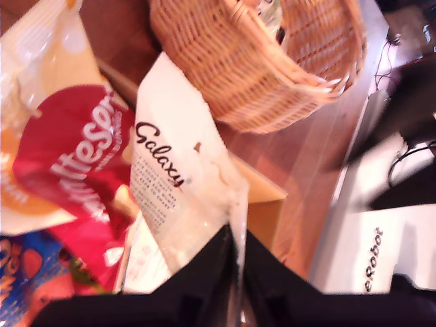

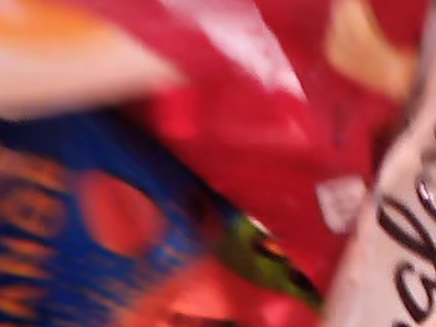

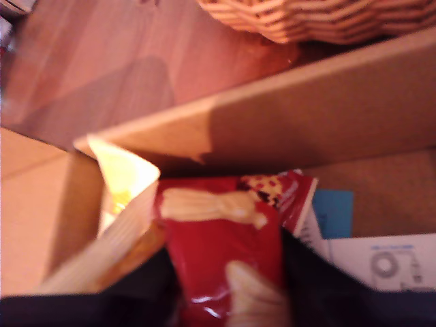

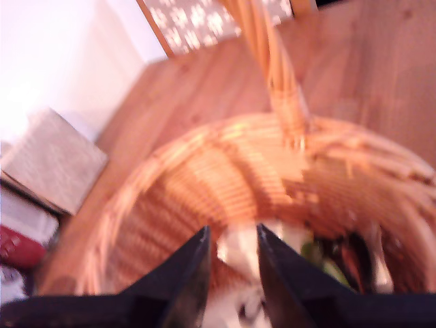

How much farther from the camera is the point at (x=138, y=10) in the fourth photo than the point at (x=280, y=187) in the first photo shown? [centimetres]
25.5 cm

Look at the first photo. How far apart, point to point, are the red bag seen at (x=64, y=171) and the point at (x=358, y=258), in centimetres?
Roughly 39.2 cm

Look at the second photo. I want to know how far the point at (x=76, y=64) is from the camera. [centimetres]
Roughly 11.3 cm

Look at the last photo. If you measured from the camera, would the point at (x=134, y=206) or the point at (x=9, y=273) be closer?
The point at (x=134, y=206)

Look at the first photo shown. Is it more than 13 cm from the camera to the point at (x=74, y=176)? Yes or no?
Yes

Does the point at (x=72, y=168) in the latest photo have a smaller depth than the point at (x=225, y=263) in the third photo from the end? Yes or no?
No

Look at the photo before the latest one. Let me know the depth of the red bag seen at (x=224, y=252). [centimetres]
Roughly 8.7 cm

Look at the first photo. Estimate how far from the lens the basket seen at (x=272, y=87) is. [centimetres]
Roughly 23.4 cm

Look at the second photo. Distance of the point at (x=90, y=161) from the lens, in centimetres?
Roughly 13.7 cm

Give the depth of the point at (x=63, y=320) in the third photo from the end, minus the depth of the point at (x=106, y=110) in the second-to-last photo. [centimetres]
-10.1 cm

